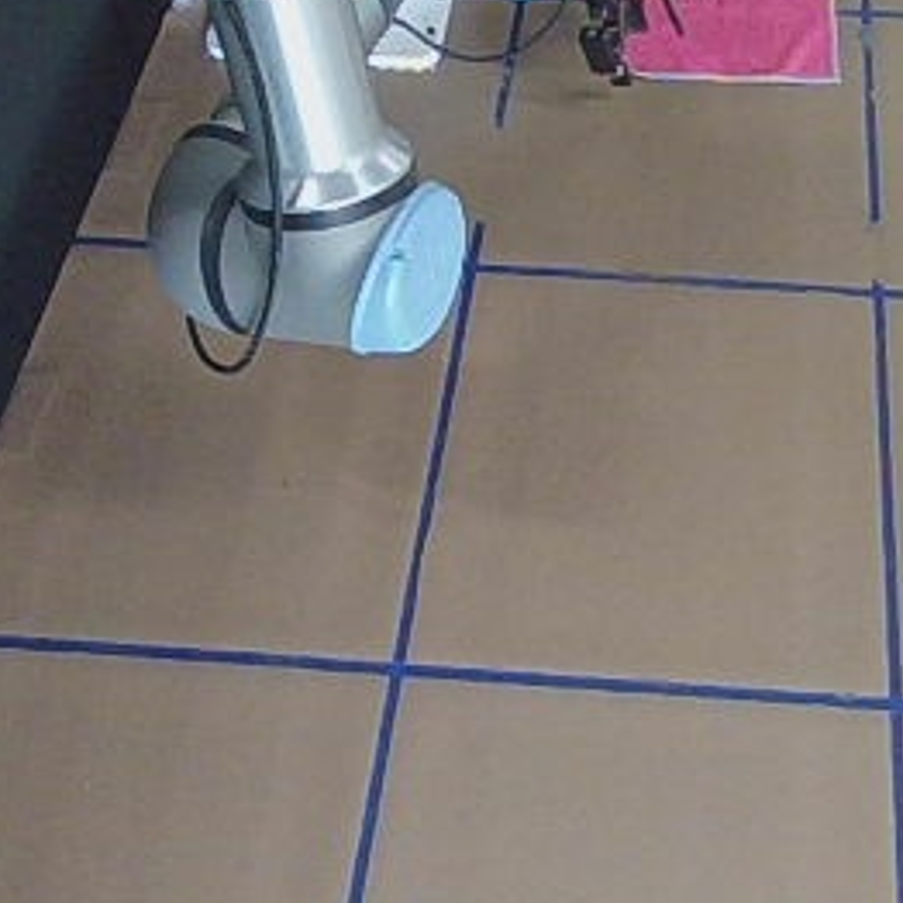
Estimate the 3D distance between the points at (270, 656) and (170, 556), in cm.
13.2
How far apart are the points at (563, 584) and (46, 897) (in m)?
0.442
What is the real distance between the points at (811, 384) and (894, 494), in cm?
13.0
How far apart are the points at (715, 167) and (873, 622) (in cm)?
51.1
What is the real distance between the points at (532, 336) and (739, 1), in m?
0.515
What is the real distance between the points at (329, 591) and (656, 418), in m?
0.322
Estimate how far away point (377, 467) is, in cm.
112.5
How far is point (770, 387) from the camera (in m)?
1.172
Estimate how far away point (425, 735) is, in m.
0.992
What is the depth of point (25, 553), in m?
1.076
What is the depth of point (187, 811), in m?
0.957
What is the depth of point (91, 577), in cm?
106.4
